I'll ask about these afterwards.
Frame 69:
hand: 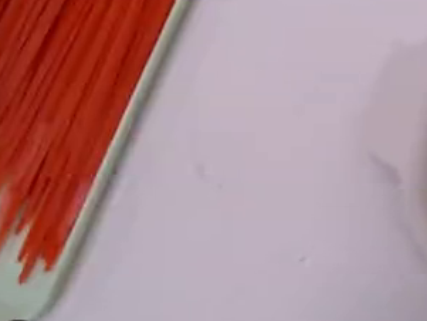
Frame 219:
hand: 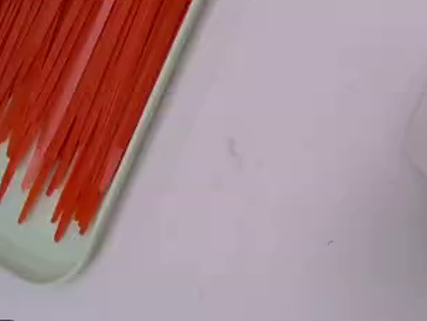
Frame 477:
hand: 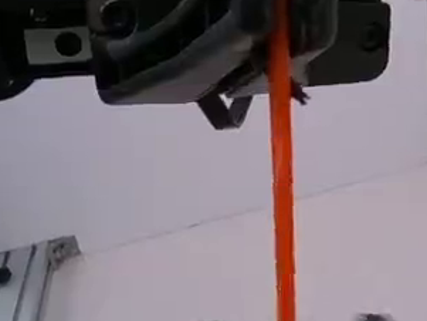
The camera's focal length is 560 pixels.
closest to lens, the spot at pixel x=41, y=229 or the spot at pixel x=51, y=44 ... The spot at pixel x=51, y=44.
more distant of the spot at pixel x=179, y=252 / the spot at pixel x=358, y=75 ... The spot at pixel x=179, y=252.
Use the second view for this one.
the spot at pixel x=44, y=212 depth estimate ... 35.1 centimetres.
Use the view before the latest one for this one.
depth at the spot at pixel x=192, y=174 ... 32.2 centimetres.
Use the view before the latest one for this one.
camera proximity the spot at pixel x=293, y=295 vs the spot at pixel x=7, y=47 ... The spot at pixel x=293, y=295.
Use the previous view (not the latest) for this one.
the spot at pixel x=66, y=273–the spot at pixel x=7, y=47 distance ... 14.2 centimetres.
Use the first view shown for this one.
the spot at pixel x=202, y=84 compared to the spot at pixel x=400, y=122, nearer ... The spot at pixel x=400, y=122.
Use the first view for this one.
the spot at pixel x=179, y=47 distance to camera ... 34.2 centimetres.
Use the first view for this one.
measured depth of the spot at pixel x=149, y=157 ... 33.1 centimetres.
